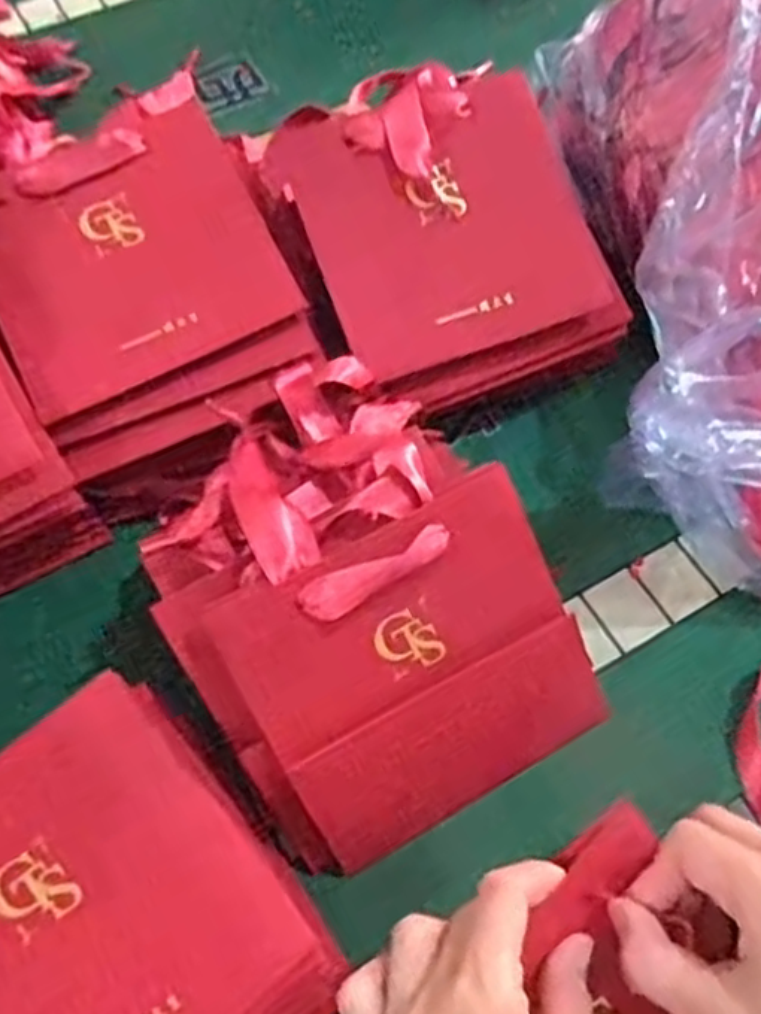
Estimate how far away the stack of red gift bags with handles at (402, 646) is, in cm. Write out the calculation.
Endpoints: (277, 373), (508, 778)
Physical span ~ 21.4 cm
Apparent span = sqrt((508 - 277)**2 + (778 - 373)**2) = 466 px
Focal length ~ 910 px
Depth = focal length * physical span / apparent span = 910 * 21.4 / 466 = 41.8 cm
